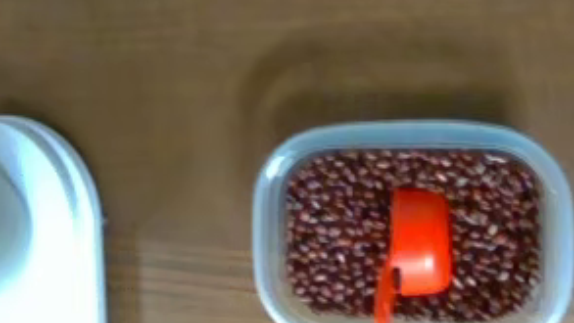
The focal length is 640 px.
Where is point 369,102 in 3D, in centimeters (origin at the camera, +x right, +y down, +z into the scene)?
(5.2, -3.7, 39.7)

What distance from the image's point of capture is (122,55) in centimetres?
45.4

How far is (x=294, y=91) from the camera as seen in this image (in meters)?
0.41

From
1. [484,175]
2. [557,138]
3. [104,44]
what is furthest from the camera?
[104,44]

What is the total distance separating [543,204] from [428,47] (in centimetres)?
12.0

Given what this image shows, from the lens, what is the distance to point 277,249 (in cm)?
34.8

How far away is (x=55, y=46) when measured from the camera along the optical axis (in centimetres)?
47.2

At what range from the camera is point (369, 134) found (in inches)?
12.86

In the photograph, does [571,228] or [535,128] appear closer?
[571,228]

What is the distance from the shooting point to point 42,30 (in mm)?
476

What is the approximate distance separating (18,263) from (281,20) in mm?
229

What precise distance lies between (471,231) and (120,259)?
250mm

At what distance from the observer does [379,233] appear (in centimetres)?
34.8

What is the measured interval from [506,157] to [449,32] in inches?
3.77

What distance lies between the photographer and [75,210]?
0.43m

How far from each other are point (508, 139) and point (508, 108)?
0.07 metres

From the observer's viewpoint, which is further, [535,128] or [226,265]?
[226,265]

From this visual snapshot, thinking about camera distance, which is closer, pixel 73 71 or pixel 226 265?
pixel 226 265

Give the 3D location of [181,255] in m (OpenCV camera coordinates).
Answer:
(-0.072, 0.065, 0.441)

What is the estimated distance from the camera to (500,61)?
37.1 centimetres

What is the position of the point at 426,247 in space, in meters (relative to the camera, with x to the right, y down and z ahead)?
(0.072, 0.044, 0.323)

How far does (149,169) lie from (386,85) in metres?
0.17

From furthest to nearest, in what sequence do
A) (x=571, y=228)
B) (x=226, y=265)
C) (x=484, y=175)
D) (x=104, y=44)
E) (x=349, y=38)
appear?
1. (x=104, y=44)
2. (x=226, y=265)
3. (x=349, y=38)
4. (x=484, y=175)
5. (x=571, y=228)
